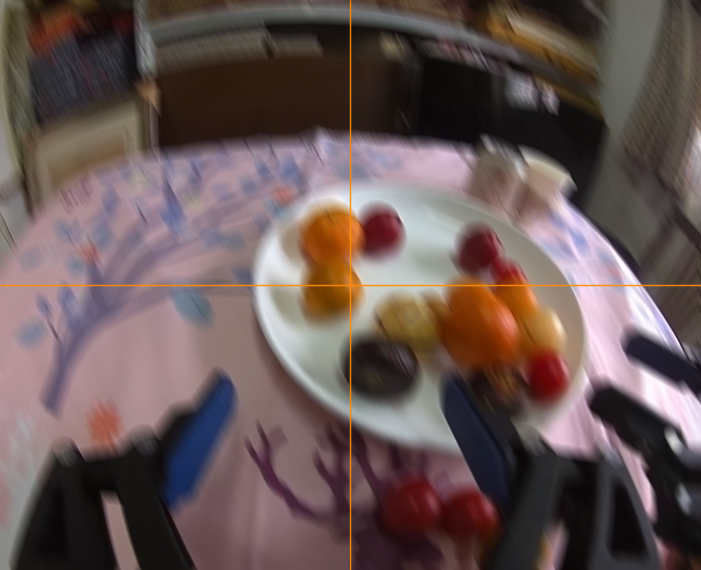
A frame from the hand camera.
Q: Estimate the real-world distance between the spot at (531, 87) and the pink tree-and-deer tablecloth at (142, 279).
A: 125.4 cm.
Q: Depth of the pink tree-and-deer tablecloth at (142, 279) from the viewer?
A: 22.0 cm.
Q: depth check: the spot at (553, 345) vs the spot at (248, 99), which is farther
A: The spot at (248, 99).
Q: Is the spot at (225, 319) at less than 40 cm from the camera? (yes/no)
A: Yes.
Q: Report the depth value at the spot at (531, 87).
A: 80.6 cm.
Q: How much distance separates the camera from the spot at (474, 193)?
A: 32.3 cm.
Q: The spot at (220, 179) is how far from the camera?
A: 35.2 cm.
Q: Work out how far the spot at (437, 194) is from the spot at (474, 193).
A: 5.6 cm.
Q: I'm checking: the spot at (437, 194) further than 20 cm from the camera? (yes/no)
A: Yes.
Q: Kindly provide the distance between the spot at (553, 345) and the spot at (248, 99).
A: 104.2 cm.
